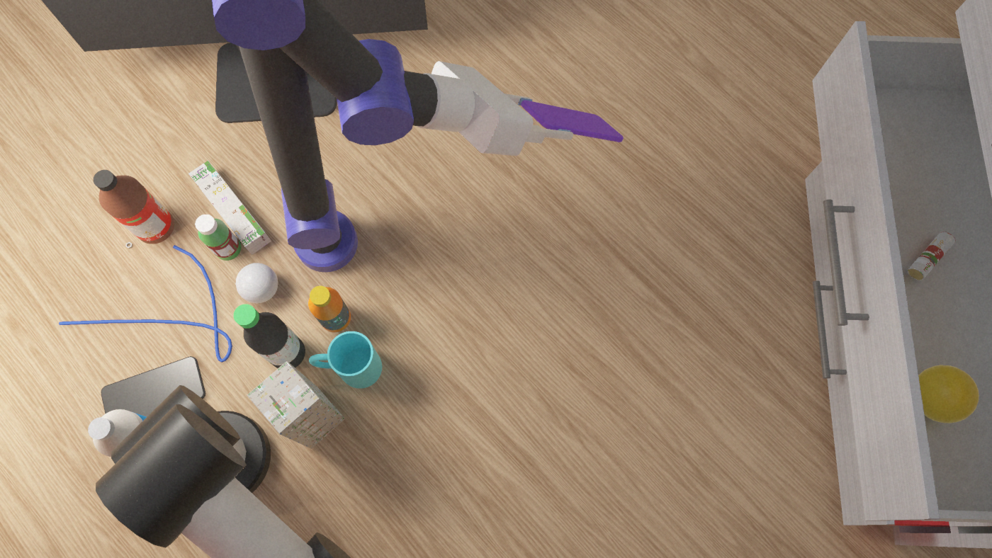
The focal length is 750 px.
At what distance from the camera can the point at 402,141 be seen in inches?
53.88

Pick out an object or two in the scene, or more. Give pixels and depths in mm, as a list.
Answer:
- mug (351, 360): 1236 mm
- box (229, 207): 1280 mm

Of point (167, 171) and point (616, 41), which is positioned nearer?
point (167, 171)

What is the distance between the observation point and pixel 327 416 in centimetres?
112.1

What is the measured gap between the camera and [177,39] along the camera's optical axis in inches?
49.74

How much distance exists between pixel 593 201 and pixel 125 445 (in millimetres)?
824

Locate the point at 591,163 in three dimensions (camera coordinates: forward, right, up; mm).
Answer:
(1359, 172, 208)

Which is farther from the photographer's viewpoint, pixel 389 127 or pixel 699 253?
pixel 699 253

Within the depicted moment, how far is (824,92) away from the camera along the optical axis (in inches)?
39.58

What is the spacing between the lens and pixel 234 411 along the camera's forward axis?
1.180 meters

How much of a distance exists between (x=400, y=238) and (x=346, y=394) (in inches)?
11.18

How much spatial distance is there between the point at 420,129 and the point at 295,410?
0.592 meters

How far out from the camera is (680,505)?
1173mm

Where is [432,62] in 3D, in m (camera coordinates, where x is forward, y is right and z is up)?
(1.422, -0.120, 0.409)

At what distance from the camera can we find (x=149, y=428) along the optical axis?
96.1 centimetres

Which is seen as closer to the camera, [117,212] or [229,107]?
[117,212]

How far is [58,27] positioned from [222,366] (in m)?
0.761

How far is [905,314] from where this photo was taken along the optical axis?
2.639 ft
